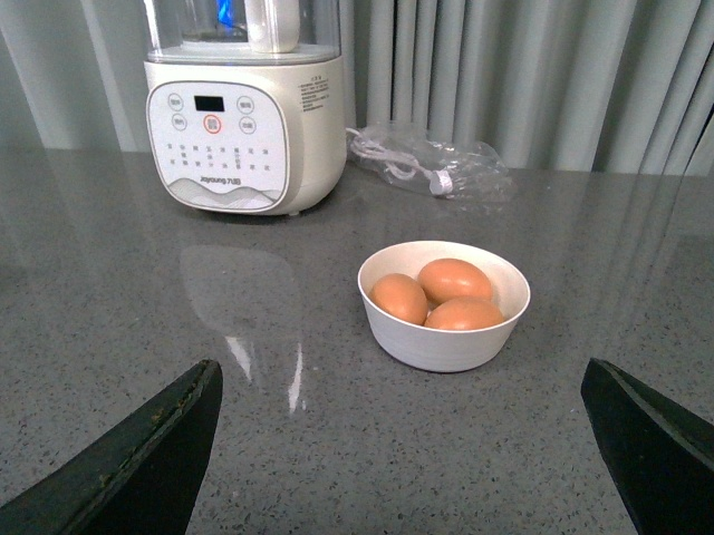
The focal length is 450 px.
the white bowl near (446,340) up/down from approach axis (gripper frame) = Down: 101 mm
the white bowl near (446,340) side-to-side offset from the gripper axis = Right: 45 mm
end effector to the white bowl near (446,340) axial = 138 mm
